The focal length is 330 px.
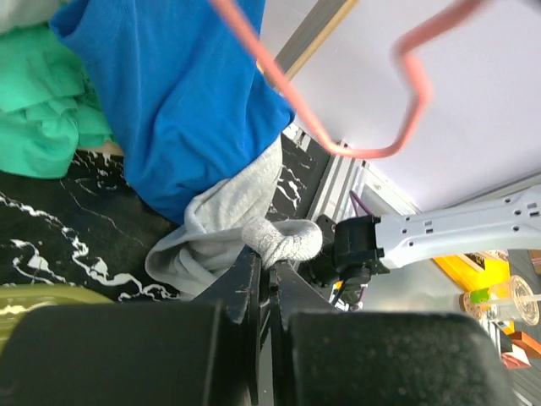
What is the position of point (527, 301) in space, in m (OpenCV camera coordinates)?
(0.529, 0.197, 0.674)

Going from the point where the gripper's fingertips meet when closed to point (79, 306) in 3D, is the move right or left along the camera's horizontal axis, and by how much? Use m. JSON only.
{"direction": "left", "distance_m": 0.018}

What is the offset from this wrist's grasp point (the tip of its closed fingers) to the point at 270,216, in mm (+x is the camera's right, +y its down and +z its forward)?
(-1, -1, 409)

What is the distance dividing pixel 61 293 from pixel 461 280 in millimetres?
818

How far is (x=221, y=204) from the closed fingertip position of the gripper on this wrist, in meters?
0.305

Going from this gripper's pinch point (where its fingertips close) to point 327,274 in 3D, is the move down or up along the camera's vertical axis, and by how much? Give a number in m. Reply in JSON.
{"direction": "down", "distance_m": 0.085}

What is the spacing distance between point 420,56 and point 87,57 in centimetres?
50.7

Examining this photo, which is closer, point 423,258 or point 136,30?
point 136,30

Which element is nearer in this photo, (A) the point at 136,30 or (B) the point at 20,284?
(A) the point at 136,30

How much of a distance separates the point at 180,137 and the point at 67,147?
12.8 cm

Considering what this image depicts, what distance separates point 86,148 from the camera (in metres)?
0.431

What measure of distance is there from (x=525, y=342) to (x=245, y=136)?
1.515ft

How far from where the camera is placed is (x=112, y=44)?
257 millimetres

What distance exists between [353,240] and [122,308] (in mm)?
436

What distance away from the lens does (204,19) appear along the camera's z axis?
0.361m

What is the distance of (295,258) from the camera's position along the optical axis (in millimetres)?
123

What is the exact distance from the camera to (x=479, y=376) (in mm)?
30

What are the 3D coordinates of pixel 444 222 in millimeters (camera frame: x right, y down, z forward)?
(213, 20, 405)

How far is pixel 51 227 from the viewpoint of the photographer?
37.9 cm

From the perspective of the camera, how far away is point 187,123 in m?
0.421

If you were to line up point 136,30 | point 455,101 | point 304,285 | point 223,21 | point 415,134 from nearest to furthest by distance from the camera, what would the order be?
point 304,285, point 136,30, point 223,21, point 455,101, point 415,134

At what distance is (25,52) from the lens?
0.336m

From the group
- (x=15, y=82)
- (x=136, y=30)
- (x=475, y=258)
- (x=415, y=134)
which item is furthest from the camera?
(x=475, y=258)

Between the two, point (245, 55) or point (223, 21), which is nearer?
point (223, 21)

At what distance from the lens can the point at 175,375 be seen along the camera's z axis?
0.036m

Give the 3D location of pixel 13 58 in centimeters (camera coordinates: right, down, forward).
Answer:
(-26.4, -15.1, 33.4)

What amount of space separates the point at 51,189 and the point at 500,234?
0.528 metres
